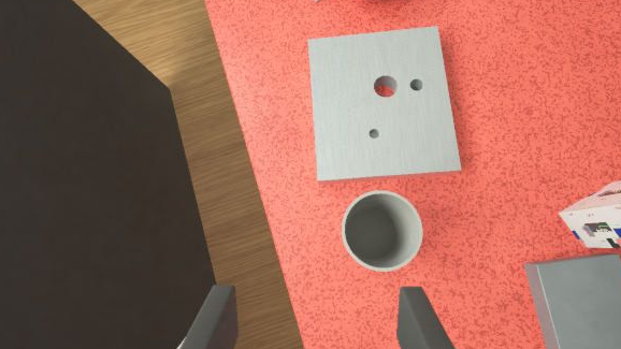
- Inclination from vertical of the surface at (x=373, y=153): 90°
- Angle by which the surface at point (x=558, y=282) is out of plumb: 90°
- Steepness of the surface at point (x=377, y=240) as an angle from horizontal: 0°
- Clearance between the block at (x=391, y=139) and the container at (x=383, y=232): 0.027 m
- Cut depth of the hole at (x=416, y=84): 0.018 m
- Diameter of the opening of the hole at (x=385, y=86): 0.026 m
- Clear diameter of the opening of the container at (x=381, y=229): 0.059 m
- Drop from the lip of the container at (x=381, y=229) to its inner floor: 0.087 m
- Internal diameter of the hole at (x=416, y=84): 0.014 m
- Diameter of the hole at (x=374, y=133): 0.011 m
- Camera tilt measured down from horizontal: 77°
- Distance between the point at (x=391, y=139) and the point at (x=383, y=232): 0.100 m
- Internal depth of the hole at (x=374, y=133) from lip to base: 0.012 m
